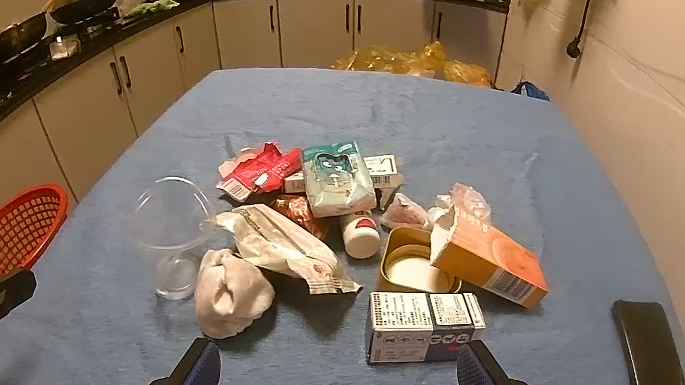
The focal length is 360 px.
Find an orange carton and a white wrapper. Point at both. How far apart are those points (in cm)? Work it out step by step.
Orange carton: at (493, 260), depth ≈ 25.3 cm
White wrapper: at (285, 251), depth ≈ 27.7 cm
Difference across the image ≈ 15.6 cm
Depth difference = 27.7 - 25.3 = 2.4 cm
Distance = √(difference across the image² + depth difference²) = √(15.6² + 2.4²) = 15.8 cm
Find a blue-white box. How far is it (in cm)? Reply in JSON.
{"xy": [425, 324], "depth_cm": 22.5}
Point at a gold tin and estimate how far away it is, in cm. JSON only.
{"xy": [414, 265], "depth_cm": 29.4}
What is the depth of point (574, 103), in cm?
70.5
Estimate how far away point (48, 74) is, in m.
0.690
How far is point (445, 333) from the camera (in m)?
0.225
